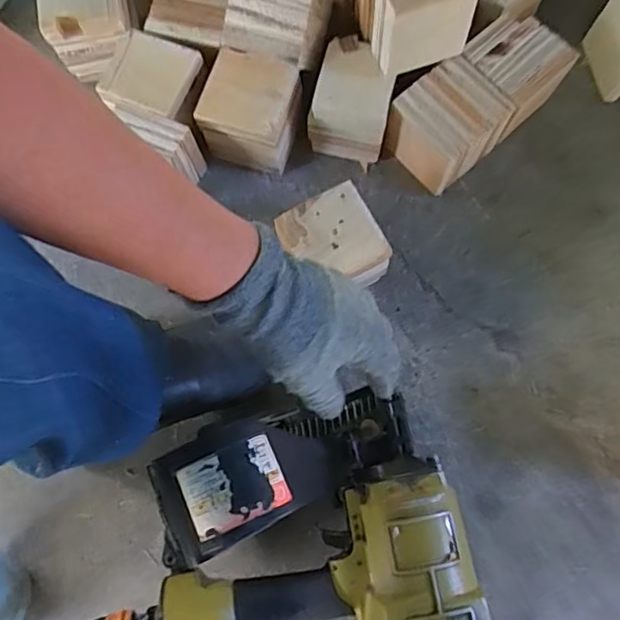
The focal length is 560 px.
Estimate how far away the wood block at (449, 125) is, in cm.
65.5
